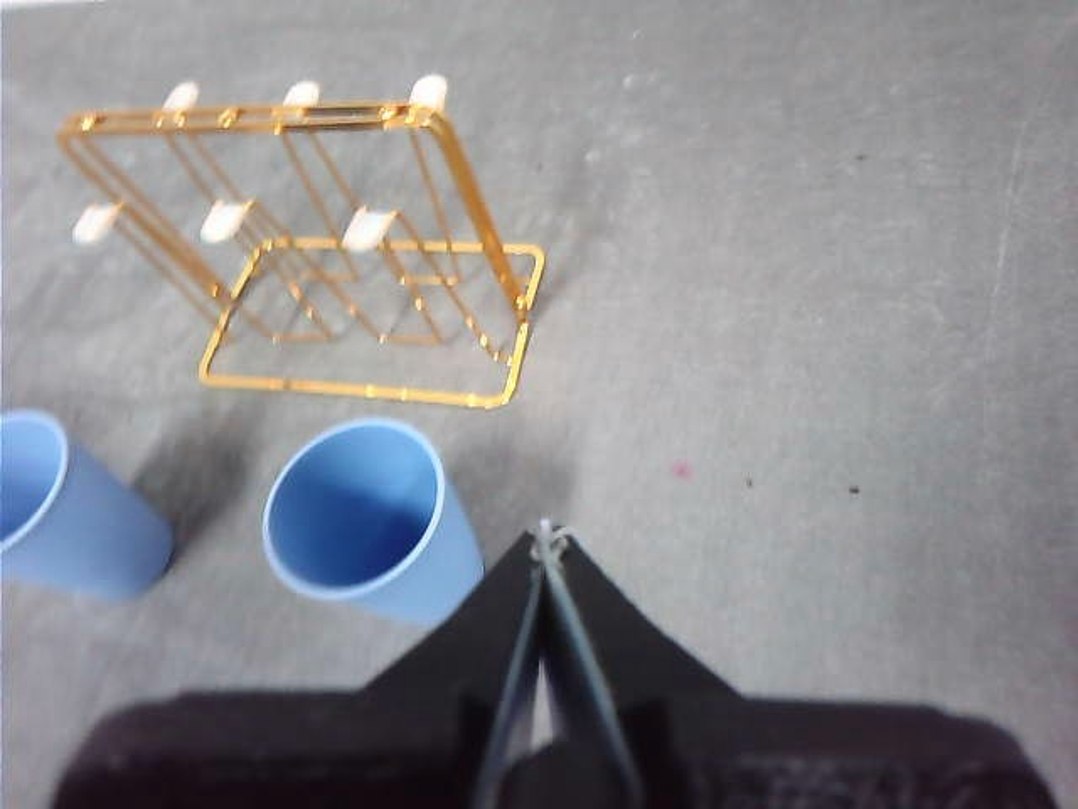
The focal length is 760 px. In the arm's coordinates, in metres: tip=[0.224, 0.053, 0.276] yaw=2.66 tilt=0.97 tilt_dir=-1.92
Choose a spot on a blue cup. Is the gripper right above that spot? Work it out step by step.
Blue cup: pixel (364, 521)
Spot straight below the gripper: (650, 774)
Gap right in the image ≈ -0.137 m
Gap up in the image ≈ 0.112 m
Image right, in the arm's axes = (cos(yaw), sin(yaw)) = (cos(2.66), sin(2.66)) = (-0.886, 0.463)
Image up, in the arm's axes = (-sin(yaw), cos(yaw)) = (-0.463, -0.886)
Move = gap right * image right + gap up * image up = -0.137 * (-0.886, 0.463) + 0.112 * (-0.463, -0.886) = (0.070, -0.163) m
Goal = tip + move = (0.224, 0.053) + (0.070, -0.163) = (0.294, -0.110) m
Length of the move = sqrt(0.070^2 + (-0.163)^2) = 0.177 m
Lined up (within 0.02 m)? 0.177 >= 0.02, so no
